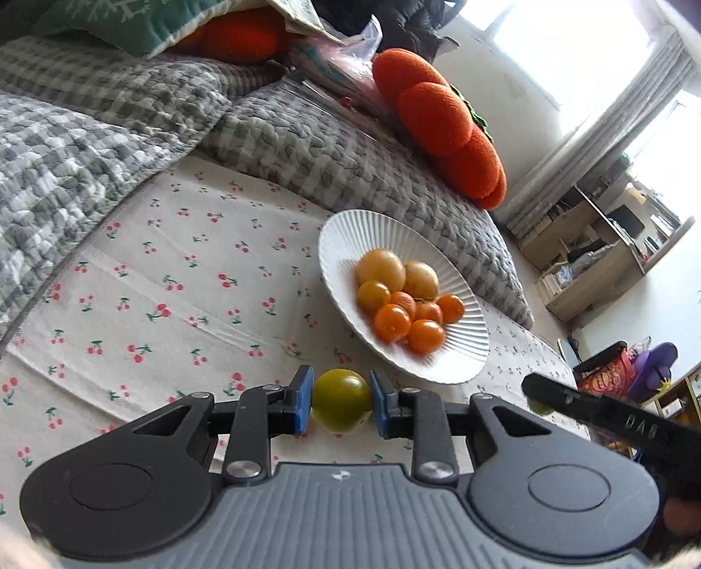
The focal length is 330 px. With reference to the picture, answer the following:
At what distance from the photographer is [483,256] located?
460 millimetres

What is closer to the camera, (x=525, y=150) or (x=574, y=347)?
(x=574, y=347)

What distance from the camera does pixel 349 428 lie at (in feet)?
0.452

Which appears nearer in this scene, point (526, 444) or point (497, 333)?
point (526, 444)

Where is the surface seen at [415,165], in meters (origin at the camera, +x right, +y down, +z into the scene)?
(0.125, -0.221, 0.497)

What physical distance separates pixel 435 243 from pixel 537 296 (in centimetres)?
179.6

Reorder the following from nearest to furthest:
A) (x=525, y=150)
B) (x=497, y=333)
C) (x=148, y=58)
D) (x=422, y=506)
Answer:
(x=422, y=506) → (x=148, y=58) → (x=497, y=333) → (x=525, y=150)

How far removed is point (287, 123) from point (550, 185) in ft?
7.532

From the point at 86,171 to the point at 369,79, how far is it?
0.522m

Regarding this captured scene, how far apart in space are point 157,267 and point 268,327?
10.2cm

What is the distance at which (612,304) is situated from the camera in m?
1.567

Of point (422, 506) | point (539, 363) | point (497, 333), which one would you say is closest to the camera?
point (422, 506)

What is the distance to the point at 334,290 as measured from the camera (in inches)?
10.10

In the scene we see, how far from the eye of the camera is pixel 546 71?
60.65 inches

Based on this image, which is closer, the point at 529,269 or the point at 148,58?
the point at 148,58

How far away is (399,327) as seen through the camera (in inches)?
10.29

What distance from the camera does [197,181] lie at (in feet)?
1.017

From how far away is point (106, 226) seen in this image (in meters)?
0.219

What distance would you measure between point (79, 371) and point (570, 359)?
6.515 ft

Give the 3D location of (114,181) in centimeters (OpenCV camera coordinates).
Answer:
(-18.1, -9.5, 20.5)

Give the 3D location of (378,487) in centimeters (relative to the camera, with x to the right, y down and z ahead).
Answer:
(0.7, 3.5, 5.4)

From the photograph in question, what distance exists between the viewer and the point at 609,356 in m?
1.219

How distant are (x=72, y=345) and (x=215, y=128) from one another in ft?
0.927
